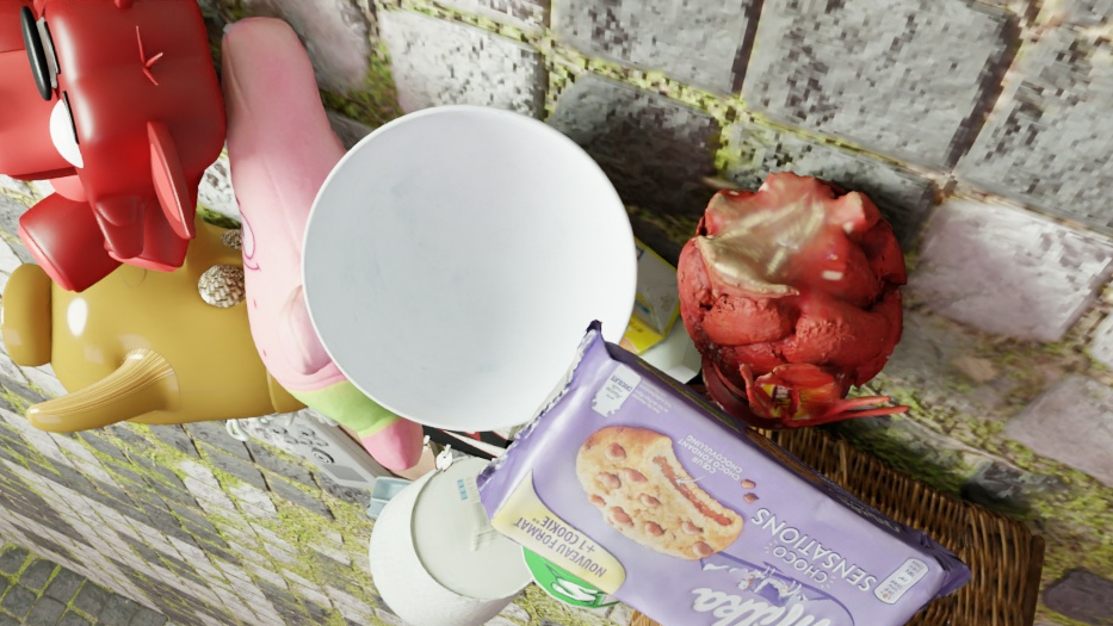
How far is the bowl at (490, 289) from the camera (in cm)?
50.1
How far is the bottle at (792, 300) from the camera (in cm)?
46.1
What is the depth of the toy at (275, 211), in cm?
56.9
